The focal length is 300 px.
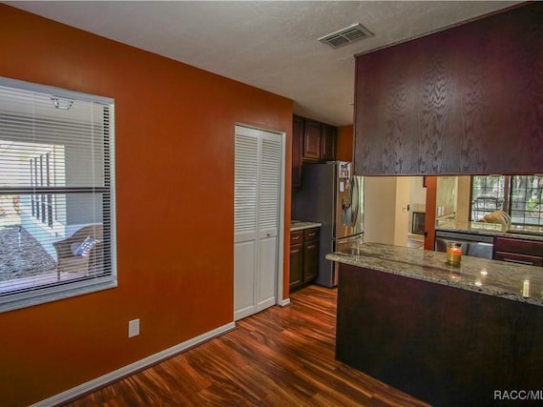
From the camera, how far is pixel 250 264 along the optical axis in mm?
3241

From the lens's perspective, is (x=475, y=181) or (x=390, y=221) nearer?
(x=390, y=221)

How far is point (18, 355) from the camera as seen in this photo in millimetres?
1752

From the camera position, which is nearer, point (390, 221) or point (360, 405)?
point (360, 405)

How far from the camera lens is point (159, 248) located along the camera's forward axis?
237 centimetres

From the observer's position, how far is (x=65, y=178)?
192 centimetres

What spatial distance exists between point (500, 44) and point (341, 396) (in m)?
2.37

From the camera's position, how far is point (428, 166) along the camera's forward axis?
207 cm

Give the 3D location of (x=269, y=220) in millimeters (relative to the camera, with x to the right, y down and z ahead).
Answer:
(-27, 194, 3428)

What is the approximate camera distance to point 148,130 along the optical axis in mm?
2266

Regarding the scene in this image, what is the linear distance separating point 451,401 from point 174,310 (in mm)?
2048

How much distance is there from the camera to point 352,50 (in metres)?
2.21

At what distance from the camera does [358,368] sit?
93.4 inches

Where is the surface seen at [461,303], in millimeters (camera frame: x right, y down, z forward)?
(1146, 607, 1889)

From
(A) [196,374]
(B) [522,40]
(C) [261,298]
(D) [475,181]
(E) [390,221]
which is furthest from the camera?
(D) [475,181]

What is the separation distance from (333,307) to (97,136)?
2978 millimetres

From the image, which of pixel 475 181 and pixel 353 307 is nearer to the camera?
pixel 353 307

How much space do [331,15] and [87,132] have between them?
5.62 ft

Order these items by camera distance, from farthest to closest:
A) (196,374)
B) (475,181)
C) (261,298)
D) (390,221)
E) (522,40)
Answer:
(475,181) → (390,221) → (261,298) → (196,374) → (522,40)

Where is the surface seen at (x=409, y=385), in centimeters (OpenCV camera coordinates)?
(94, 124, 211)

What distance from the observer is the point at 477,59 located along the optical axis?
6.05 ft

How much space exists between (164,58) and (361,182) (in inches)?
123

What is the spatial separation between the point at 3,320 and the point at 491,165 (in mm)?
2982
